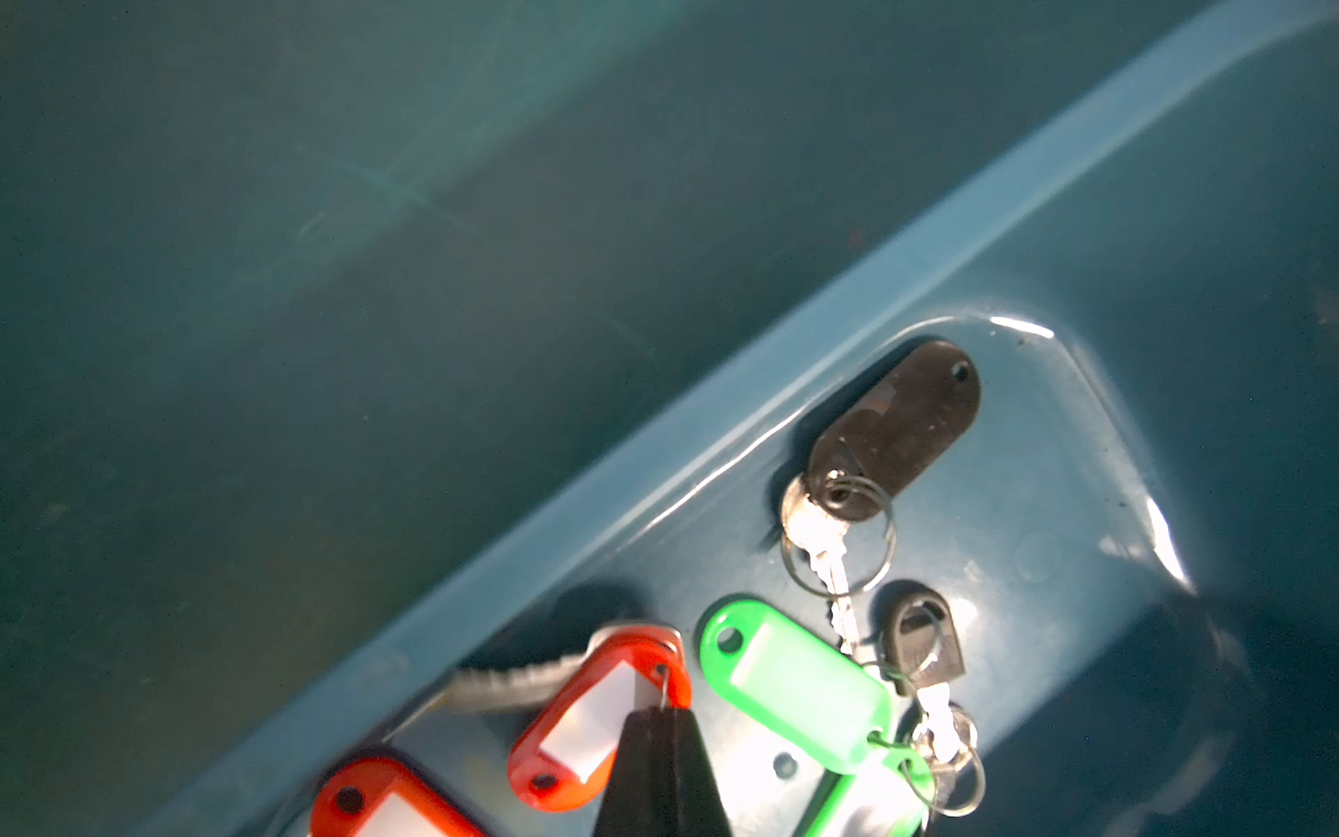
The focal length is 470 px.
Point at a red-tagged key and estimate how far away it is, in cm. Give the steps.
Location: (634, 672)
Endpoints: (518, 796), (681, 640)
Apparent size = √((681 − 518)² + (796 − 640)²) = 226 px
Physical size ≈ 4.8 cm
Distance from the camera = focal length × physical size / apparent size = 470 × 4.8 / 226 = 10.0 cm
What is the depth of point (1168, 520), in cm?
11.5
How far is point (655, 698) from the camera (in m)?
0.103
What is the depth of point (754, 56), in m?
0.102
